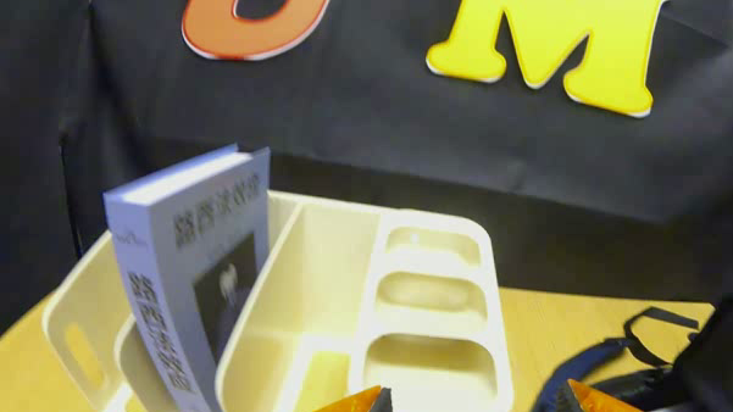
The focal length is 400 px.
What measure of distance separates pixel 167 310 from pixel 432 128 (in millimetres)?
427

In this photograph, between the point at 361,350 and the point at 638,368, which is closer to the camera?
the point at 361,350

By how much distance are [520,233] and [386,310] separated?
35.1 centimetres

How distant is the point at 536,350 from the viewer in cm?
42.6

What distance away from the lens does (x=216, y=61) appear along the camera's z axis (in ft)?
1.82

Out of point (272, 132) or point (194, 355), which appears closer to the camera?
point (194, 355)

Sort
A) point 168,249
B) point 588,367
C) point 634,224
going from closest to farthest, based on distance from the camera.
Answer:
1. point 168,249
2. point 588,367
3. point 634,224

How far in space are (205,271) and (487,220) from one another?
1.366 feet

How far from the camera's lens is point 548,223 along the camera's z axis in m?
0.53

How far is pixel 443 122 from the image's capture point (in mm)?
516

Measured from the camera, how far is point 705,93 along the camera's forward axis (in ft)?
1.37

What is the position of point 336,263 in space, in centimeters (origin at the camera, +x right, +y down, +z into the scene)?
(-3.1, 6.3, 37.5)

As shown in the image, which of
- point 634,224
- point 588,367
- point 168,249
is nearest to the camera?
point 168,249

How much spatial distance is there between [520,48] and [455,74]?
0.331ft

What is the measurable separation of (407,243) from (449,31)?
1.150 feet

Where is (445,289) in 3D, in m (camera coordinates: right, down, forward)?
(0.059, 0.073, 0.286)

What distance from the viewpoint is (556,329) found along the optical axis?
470 millimetres

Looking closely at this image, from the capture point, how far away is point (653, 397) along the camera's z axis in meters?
0.28

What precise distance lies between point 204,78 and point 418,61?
0.35 m

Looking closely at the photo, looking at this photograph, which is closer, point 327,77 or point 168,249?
point 168,249

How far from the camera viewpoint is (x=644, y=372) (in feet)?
1.05

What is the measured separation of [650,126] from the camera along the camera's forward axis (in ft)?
1.51

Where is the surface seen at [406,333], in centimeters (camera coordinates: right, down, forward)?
(2.3, 9.5, 24.2)
